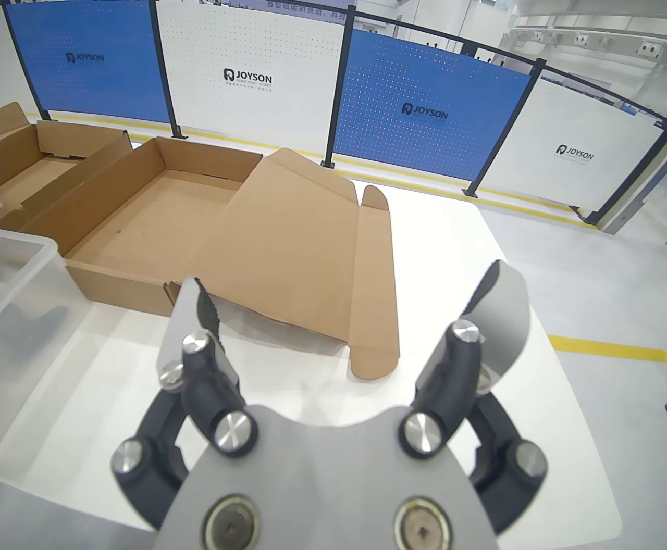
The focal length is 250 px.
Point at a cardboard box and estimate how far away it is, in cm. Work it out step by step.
Pixel: (276, 235)
Endpoints: (72, 190), (394, 284)
Span in the image = sqrt((394 - 72)^2 + (284 - 190)^2) = 335 px
Actual span ≈ 48.5 cm
Depth = focal length * actual span / span in the image = 250 * 48.5 / 335 = 36.2 cm
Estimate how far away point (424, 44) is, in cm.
179.1
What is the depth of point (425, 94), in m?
1.985
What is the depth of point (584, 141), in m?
2.061
